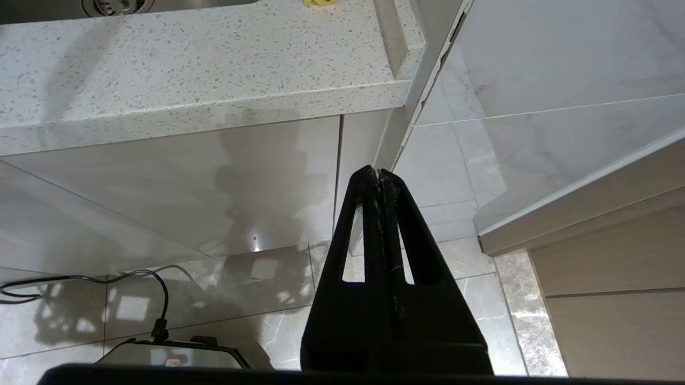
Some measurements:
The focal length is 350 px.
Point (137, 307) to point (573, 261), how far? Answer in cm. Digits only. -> 109.0
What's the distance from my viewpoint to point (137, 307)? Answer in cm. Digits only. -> 90.3
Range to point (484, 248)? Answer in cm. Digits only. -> 92.5
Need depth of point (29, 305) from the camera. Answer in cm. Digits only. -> 90.3
